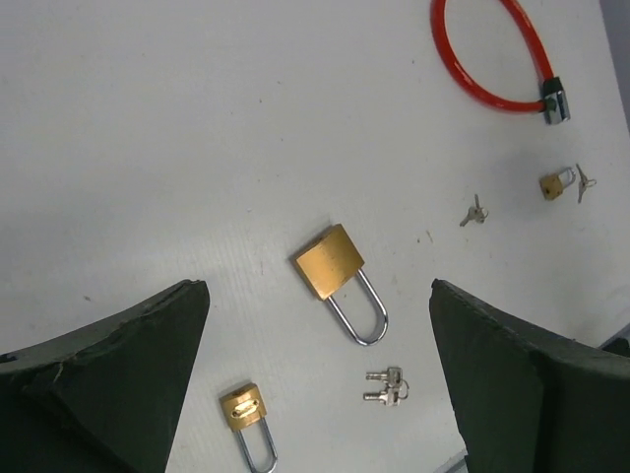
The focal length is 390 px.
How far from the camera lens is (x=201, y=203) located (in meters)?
0.31

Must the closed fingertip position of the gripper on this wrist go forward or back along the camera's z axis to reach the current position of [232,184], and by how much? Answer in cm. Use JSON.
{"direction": "forward", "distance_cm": 17.0}

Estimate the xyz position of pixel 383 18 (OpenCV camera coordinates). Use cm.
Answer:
(7.3, -23.7, 40.9)

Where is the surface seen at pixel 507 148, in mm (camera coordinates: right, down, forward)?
(243, -117, 486)

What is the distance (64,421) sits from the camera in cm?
6.9

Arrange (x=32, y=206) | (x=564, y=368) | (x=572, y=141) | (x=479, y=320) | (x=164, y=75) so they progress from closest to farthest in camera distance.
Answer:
(x=564, y=368) < (x=479, y=320) < (x=32, y=206) < (x=164, y=75) < (x=572, y=141)

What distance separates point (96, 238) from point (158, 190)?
55 millimetres

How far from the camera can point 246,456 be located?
0.30 meters

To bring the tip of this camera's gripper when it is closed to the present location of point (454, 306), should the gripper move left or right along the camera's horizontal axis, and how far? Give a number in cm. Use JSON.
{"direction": "right", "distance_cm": 4.3}

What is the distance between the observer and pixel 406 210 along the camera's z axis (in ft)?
1.32

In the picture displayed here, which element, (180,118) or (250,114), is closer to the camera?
(180,118)

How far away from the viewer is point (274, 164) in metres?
0.34

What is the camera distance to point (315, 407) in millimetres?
338

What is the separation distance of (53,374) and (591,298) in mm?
653

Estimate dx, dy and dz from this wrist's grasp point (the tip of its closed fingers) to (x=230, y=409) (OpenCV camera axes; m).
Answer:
(-0.065, 0.111, 0.144)

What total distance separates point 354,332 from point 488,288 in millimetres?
194

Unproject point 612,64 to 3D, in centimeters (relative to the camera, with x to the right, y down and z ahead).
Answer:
(48.7, -28.8, 62.6)

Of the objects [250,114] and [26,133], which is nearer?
[26,133]

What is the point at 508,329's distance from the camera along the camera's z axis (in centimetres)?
9.3

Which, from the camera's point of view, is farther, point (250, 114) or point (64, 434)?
point (250, 114)

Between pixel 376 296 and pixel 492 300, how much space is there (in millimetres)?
174

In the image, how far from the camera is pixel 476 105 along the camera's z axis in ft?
1.53

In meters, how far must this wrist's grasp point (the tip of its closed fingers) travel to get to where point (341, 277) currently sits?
0.19

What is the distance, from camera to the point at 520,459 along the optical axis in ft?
0.27

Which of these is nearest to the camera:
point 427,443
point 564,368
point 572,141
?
point 564,368

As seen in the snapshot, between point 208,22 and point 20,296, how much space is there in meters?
0.25

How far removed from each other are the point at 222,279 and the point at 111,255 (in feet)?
0.27
